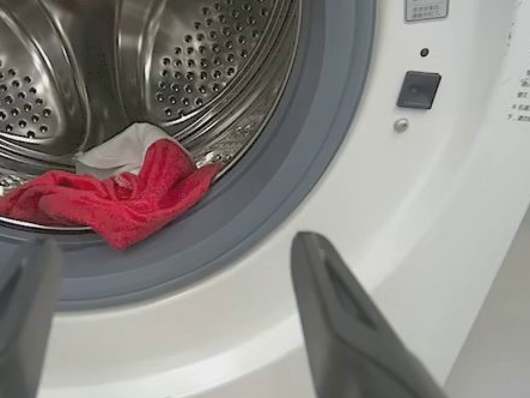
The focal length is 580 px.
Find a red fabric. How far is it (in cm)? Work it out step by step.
Pixel: (127, 203)
Endpoints: (39, 223), (216, 172)
Span in the image = √((216 − 39)² + (223 − 172)²) = 184 px
True span ≈ 13.7 cm
Depth = focal length × true span ÷ span in the image = 580 × 13.7 ÷ 184 = 43.2 cm
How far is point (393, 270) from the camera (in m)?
0.388
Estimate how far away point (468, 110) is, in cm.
34.8
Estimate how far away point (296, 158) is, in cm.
35.6
